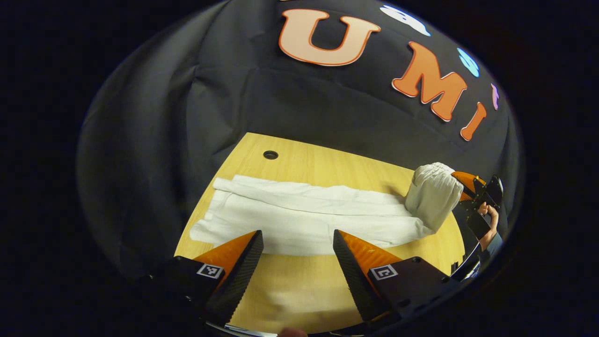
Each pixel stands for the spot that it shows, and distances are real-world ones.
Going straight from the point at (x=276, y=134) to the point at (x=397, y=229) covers 659 millimetres.
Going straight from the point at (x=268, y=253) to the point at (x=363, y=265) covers 266 millimetres.
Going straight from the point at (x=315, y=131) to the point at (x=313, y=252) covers 528 millimetres.
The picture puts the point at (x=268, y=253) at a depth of 278 millimetres.
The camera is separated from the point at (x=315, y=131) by 628 millimetres.
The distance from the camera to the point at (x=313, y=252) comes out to 299 millimetres.
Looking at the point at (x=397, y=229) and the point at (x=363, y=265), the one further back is the point at (x=397, y=229).
